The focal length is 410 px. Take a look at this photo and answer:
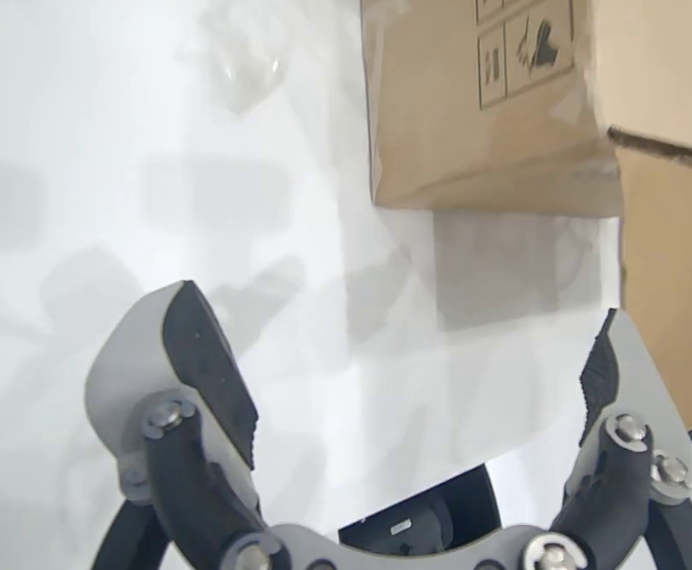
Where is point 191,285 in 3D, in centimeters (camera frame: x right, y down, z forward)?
(-4.0, 0.0, 11.4)

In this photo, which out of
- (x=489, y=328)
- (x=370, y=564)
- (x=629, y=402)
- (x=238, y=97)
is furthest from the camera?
(x=489, y=328)

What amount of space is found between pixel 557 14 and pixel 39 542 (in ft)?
1.039

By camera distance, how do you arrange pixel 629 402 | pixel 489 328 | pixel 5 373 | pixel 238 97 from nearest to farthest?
pixel 629 402 < pixel 5 373 < pixel 238 97 < pixel 489 328

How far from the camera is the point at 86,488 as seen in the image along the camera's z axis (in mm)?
204

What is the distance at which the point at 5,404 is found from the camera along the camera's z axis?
191 millimetres

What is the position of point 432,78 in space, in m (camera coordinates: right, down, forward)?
(0.046, -0.111, 0.213)

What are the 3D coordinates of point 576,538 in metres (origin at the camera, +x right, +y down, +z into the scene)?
(0.036, 0.041, 0.058)

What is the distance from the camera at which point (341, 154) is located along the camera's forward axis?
263 millimetres

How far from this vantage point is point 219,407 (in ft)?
0.318

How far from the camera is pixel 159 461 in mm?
77

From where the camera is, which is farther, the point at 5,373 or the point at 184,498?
the point at 5,373

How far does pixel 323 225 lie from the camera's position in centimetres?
25.8

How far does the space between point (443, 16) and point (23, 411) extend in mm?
273

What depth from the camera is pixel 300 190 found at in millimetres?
251

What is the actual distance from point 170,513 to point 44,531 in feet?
0.594

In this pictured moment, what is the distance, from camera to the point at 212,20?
22.8 centimetres

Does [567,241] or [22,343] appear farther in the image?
[567,241]

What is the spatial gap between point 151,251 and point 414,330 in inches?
6.79

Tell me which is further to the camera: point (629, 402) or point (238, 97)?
point (238, 97)

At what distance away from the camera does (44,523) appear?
0.196 meters

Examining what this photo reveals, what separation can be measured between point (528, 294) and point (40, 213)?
0.342 meters

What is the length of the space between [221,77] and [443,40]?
121 millimetres
